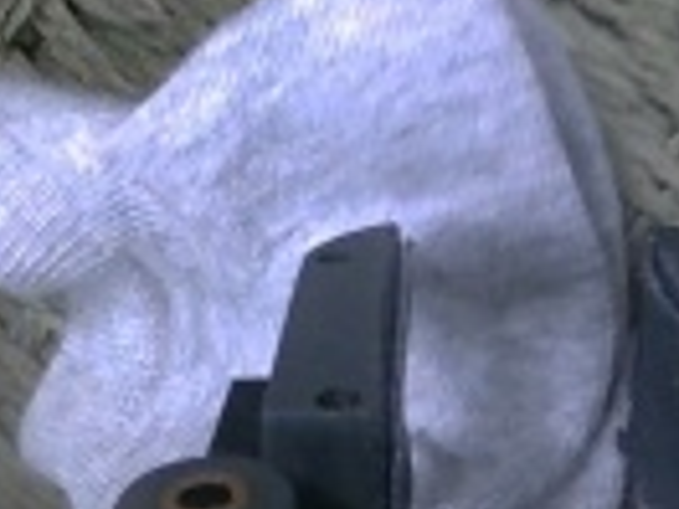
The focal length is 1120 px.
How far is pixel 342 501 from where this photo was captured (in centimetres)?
7.1

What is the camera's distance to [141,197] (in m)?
0.11

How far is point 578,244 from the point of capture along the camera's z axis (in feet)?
0.32

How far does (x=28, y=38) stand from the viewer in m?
0.16

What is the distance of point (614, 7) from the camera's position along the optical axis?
13.0 cm

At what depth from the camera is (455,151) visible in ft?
0.32

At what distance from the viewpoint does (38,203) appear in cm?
11.2

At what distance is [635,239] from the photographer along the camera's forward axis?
125 mm

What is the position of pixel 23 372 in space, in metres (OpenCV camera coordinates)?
(-0.042, 0.016, 0.153)

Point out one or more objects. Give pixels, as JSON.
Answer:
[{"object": "light grey cotton sock", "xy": [470, 254]}]
